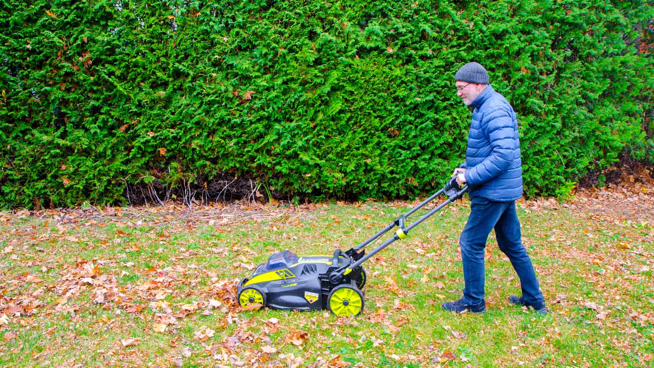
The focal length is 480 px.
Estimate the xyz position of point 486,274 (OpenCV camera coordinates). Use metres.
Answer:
(1.81, 1.03, 5.39)

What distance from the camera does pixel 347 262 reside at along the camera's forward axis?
4.36 metres

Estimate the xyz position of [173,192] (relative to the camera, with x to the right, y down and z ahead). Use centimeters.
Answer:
(-261, 14, 809)

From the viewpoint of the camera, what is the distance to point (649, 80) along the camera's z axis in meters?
8.48

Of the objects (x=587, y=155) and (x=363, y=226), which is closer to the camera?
(x=363, y=226)

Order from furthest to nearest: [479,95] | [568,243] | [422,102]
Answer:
[422,102] > [568,243] > [479,95]

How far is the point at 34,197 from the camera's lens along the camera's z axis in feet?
24.9

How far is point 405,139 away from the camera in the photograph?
7762 mm

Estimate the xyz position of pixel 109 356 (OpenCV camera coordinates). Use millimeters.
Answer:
(-1732, 1378, 3791)

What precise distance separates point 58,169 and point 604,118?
913cm

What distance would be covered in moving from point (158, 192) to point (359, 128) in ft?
11.6

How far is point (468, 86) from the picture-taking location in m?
4.09

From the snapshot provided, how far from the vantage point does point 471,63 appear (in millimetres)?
4062

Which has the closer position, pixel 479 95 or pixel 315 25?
pixel 479 95

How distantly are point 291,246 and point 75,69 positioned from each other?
4.31 meters

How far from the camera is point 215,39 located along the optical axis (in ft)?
23.8

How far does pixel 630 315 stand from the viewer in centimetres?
444

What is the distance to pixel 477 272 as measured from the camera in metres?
4.26

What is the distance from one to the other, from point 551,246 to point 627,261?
85cm

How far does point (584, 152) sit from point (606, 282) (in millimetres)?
3817

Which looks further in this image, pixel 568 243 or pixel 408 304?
pixel 568 243

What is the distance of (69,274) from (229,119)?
332 centimetres

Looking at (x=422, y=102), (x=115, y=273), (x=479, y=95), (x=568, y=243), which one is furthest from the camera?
(x=422, y=102)
